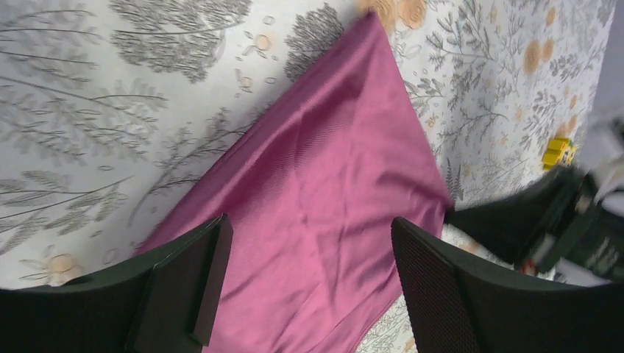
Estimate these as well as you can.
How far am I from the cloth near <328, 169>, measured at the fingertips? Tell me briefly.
Measured from the fingertips, the cloth near <328, 169> is 9.6 cm away.
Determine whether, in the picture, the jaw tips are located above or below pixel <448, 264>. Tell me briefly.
In the picture, the jaw tips are above pixel <448, 264>.
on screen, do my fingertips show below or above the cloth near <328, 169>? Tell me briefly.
In the picture, the fingertips are below the cloth near <328, 169>.
